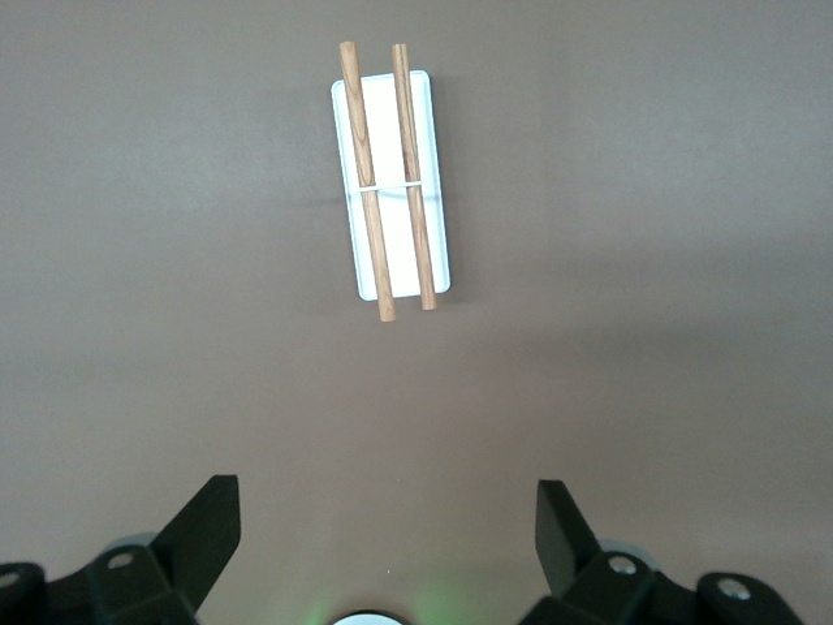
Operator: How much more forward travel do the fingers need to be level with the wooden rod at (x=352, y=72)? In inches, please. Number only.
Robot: 11.0
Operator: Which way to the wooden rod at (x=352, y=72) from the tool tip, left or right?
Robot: left
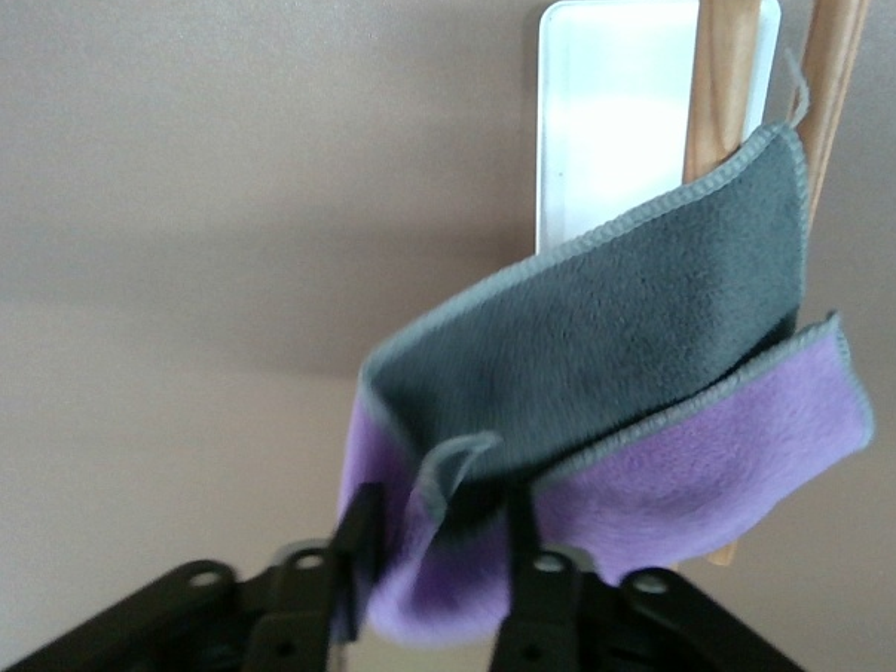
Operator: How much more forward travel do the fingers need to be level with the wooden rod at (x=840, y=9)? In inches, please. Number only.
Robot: 0.6
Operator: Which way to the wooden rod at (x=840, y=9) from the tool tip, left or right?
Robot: right
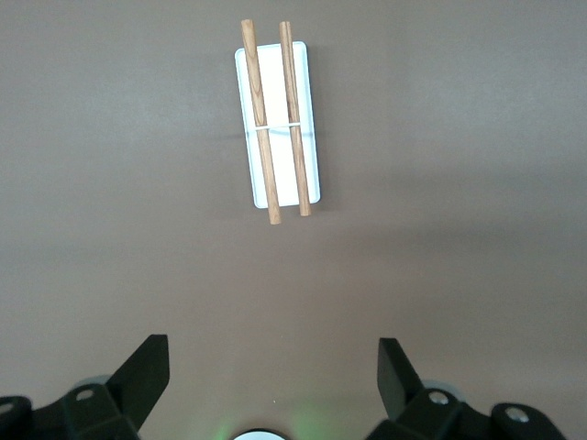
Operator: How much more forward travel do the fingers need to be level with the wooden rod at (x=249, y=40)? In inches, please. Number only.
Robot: 10.3
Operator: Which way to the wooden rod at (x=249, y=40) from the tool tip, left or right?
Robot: left
